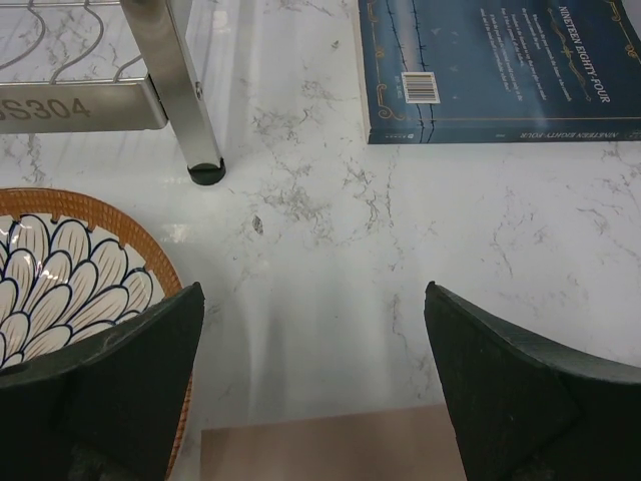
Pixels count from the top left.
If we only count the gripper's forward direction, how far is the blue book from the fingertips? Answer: 190 millimeters
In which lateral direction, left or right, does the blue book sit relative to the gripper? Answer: right
